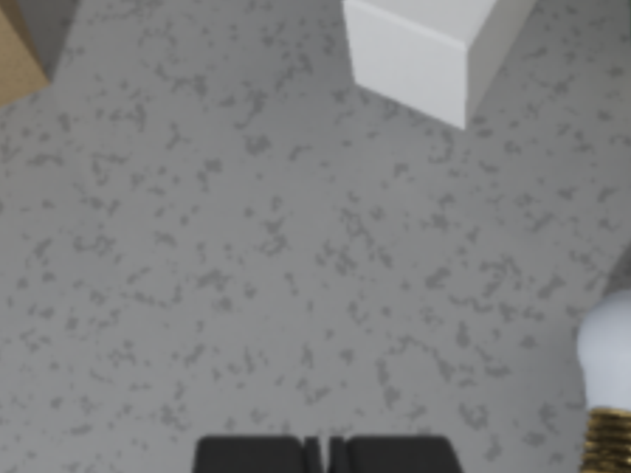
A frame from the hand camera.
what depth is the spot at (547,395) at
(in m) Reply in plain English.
Around 0.312 m.
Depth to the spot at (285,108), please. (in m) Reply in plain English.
About 0.348 m.
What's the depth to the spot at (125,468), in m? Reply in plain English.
Estimated at 0.316 m.
